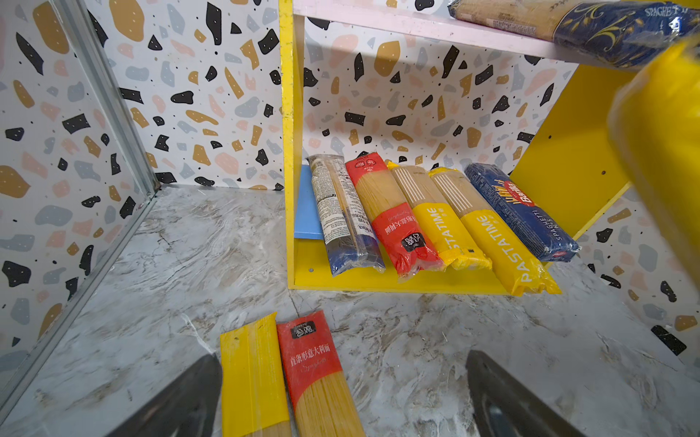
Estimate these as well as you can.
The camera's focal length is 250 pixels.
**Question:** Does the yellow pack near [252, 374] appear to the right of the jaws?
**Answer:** No.

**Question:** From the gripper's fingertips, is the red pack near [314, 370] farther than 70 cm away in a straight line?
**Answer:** No.

